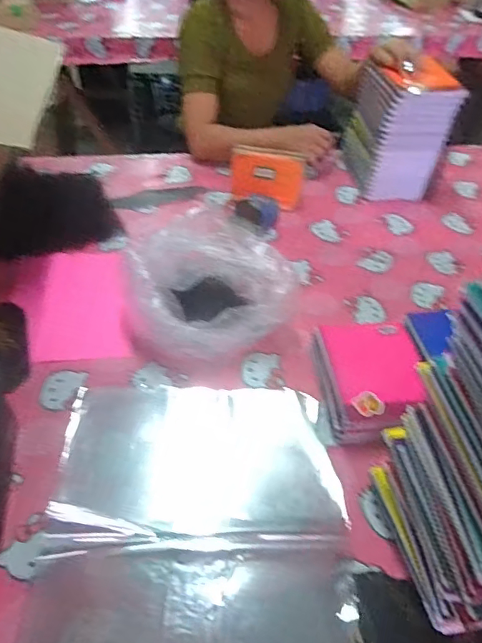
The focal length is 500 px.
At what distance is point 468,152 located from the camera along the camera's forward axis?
4.907 feet

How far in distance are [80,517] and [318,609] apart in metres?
0.339

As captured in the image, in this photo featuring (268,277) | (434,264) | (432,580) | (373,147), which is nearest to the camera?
(432,580)

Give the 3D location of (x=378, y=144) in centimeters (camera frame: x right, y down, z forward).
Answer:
(31.9, -40.5, 119.2)

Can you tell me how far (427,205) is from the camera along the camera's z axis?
1.229m

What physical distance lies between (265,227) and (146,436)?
1.868 ft

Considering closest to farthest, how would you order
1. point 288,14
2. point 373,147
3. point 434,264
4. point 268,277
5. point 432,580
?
point 432,580 < point 268,277 < point 434,264 < point 373,147 < point 288,14

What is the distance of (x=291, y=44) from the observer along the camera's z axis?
55.81 inches

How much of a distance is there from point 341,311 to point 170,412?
38.8cm

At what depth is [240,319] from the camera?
839mm

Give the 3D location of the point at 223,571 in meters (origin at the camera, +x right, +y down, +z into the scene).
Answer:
(-0.023, 0.321, 0.605)

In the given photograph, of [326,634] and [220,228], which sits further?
[220,228]

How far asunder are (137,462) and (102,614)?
21.7cm

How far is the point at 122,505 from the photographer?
0.686 m

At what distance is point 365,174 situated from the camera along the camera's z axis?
1273 millimetres

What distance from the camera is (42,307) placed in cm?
91.6

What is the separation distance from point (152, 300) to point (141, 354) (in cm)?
9.8

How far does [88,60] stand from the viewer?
6.554 feet

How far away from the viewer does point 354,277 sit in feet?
3.433

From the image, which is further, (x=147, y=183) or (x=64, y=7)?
(x=64, y=7)

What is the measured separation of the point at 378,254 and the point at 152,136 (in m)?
1.693

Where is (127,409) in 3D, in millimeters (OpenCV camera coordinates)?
(-181, 143, 782)

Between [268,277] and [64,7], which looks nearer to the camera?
[268,277]
